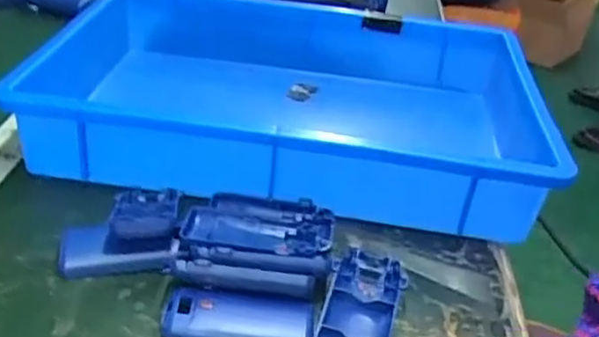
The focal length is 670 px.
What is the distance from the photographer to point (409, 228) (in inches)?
20.89

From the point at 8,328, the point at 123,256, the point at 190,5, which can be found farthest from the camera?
the point at 190,5

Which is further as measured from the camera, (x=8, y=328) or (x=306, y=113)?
(x=306, y=113)

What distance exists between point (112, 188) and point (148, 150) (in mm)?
57

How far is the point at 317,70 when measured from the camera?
74.6 centimetres

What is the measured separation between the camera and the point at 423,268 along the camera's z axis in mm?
497

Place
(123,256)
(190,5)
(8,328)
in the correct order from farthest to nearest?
(190,5) > (123,256) > (8,328)

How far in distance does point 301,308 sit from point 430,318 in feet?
0.290

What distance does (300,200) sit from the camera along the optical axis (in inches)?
20.34

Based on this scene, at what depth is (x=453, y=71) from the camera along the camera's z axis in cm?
72.9

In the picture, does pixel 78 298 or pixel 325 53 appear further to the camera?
pixel 325 53

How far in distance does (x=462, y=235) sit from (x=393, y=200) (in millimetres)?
65

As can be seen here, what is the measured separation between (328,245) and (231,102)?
0.926 feet

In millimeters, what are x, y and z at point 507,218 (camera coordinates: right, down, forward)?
(158, 38, 514)

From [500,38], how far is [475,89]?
0.201ft

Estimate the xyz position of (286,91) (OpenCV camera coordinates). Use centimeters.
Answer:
(-1.4, -8.1, 71.0)

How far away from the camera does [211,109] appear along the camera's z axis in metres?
0.729

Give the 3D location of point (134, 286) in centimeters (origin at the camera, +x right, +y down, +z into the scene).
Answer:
(-11.1, 7.9, 45.0)

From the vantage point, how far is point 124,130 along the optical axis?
49.1cm

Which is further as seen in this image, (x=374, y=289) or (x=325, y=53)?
(x=325, y=53)

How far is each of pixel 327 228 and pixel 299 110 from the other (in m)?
0.238

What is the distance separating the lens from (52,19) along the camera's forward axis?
0.882 metres

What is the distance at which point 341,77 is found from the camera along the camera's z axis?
752mm
